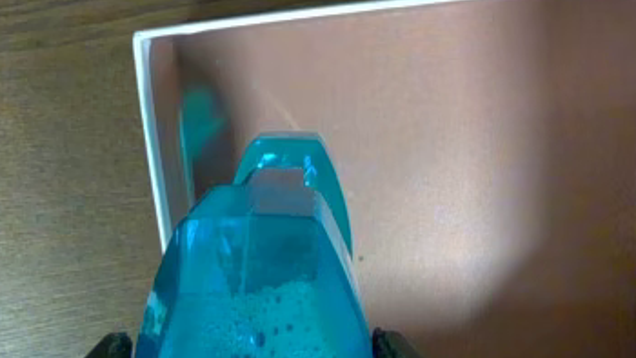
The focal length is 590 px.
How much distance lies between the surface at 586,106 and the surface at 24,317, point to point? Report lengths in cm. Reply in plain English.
They're about 25.7 centimeters apart.

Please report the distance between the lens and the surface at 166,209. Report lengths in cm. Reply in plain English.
Its depth is about 16.2 centimeters.

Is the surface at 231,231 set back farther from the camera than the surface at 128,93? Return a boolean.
false

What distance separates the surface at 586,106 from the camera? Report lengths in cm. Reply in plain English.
That's 25.7 centimeters.

